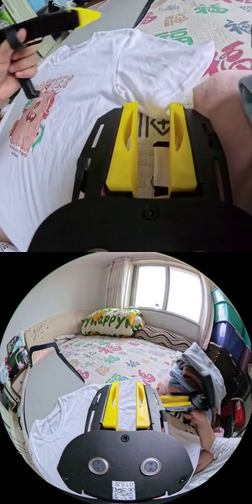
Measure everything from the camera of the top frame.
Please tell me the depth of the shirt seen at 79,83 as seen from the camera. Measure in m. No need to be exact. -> 0.30 m
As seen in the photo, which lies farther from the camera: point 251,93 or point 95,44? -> point 95,44
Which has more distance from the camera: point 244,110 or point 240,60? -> point 240,60
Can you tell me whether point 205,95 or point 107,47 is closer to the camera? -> point 205,95
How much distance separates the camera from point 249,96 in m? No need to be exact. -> 0.08 m
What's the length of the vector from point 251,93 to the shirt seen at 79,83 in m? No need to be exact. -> 0.31 m
